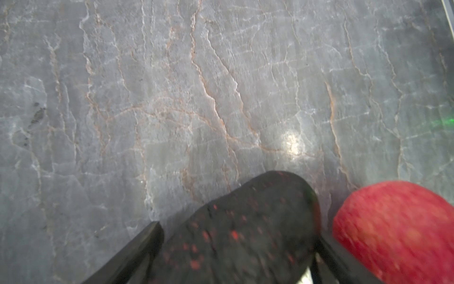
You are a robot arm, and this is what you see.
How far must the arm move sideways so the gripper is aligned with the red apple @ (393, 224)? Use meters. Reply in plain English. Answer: The horizontal offset in the image from the tool tip to the red apple @ (393, 224) is 0.072 m to the right.
